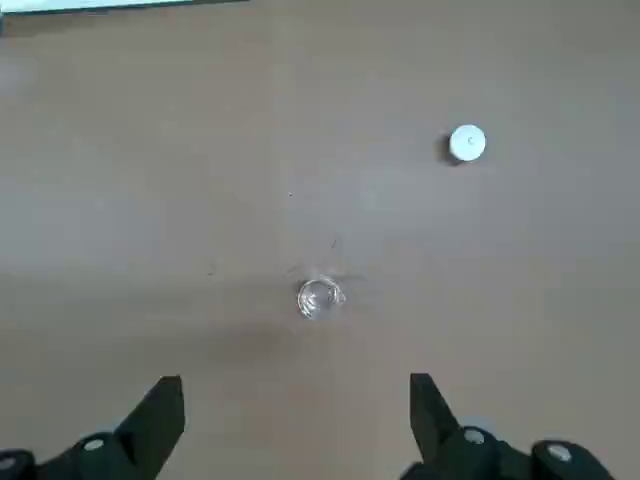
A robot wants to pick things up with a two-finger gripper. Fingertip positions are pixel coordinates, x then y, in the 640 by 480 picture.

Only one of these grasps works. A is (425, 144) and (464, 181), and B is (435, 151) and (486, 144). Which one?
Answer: B

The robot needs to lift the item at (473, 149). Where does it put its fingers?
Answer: [[448, 127], [472, 166]]

